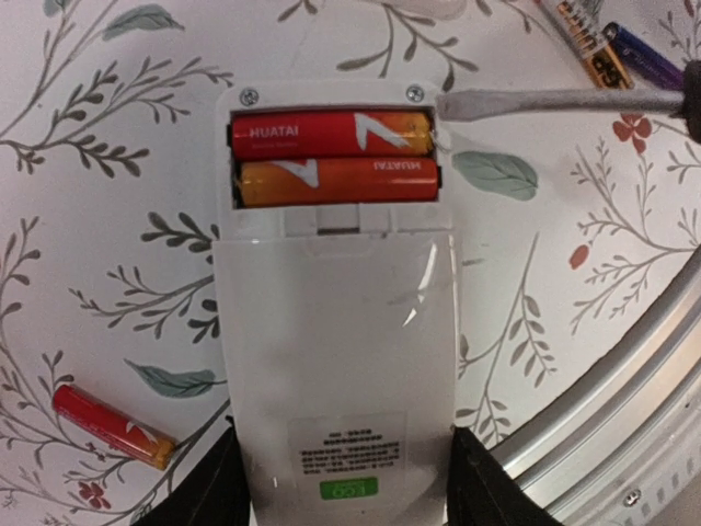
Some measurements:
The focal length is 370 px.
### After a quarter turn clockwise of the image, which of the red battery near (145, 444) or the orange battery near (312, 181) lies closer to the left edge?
The red battery.

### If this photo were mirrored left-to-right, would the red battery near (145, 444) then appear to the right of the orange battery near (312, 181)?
Yes.

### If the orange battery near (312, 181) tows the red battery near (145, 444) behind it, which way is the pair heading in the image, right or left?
Right.

